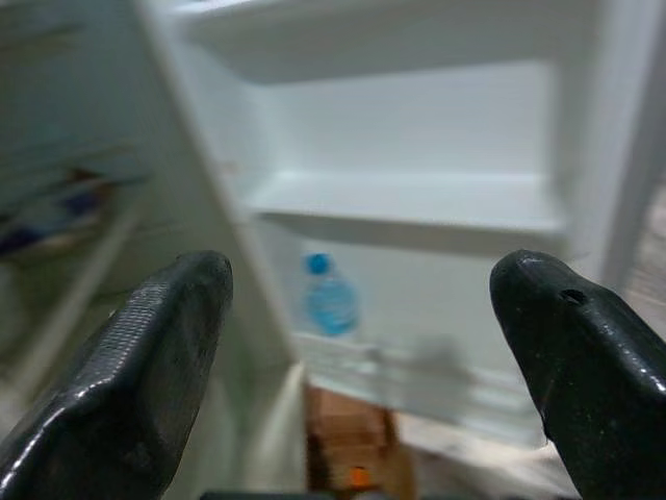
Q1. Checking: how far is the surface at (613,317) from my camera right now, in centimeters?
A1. approx. 6.7 cm

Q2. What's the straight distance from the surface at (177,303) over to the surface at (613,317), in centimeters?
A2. approx. 7.1 cm

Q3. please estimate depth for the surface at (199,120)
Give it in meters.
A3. approx. 0.485 m

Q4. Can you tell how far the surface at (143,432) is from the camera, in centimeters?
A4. approx. 6.3 cm

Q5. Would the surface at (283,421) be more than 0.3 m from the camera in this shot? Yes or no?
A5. yes

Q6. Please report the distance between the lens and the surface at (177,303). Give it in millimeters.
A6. approx. 73 mm

